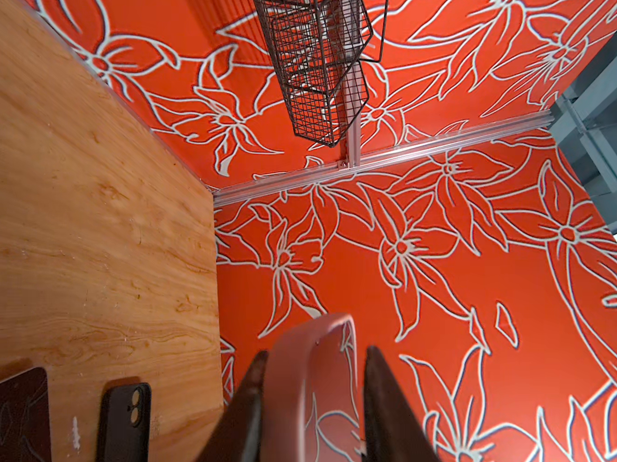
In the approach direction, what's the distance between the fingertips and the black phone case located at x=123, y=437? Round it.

14 cm

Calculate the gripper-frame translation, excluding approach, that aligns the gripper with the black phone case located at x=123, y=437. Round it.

22 cm to the left, then 32 cm down

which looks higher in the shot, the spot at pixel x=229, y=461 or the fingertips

the fingertips

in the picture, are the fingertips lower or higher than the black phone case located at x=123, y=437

higher

